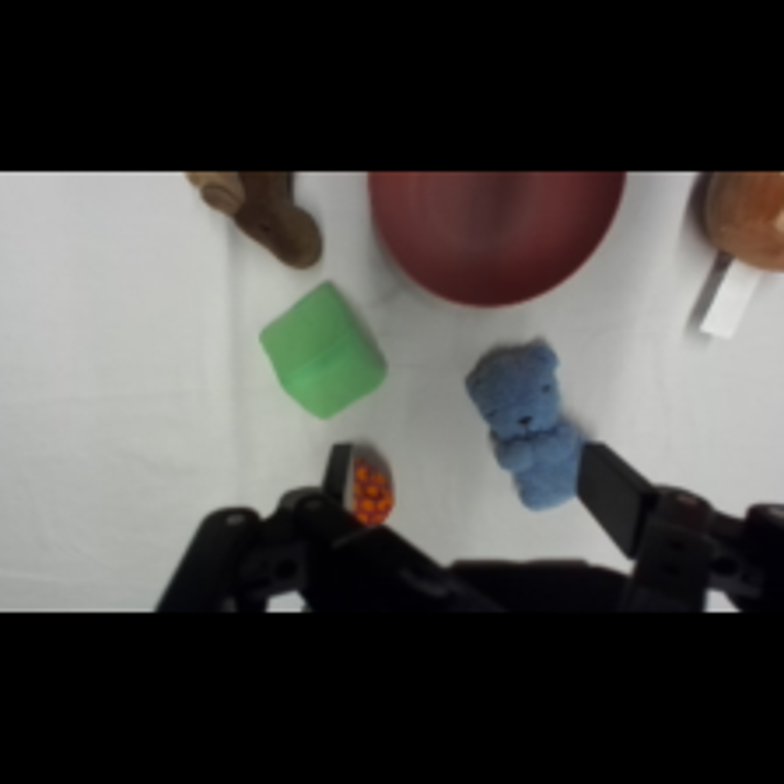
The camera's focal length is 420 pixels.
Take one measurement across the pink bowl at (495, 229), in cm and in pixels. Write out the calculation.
Actual size ≈ 15.8 cm
Edge pixels: (379, 239), (600, 239)
Apparent size = 600 − 379 = 221 px
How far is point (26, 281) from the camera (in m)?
0.365
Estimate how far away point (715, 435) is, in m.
0.404
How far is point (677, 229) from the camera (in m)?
0.349
